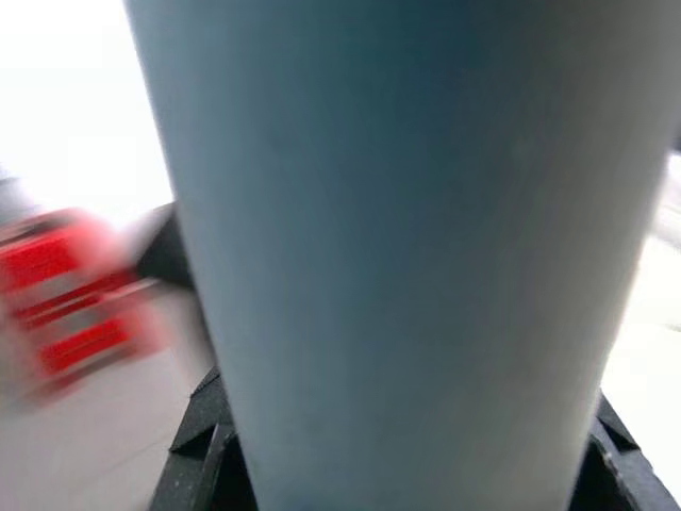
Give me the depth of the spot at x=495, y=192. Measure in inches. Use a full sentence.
Along the camera's viewing axis, the spot at x=495, y=192 is 1.6 inches out.
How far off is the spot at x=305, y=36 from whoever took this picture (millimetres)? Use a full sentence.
Along the camera's viewing axis, the spot at x=305, y=36 is 37 millimetres out.
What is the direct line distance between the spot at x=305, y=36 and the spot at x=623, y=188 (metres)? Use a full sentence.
The direct distance between the spot at x=305, y=36 and the spot at x=623, y=188 works out to 0.035 metres.
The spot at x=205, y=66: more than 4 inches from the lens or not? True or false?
false
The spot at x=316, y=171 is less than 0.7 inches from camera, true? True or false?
false
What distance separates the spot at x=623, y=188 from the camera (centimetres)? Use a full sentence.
From the viewpoint of this photo, the spot at x=623, y=188 is 4.4 centimetres away.
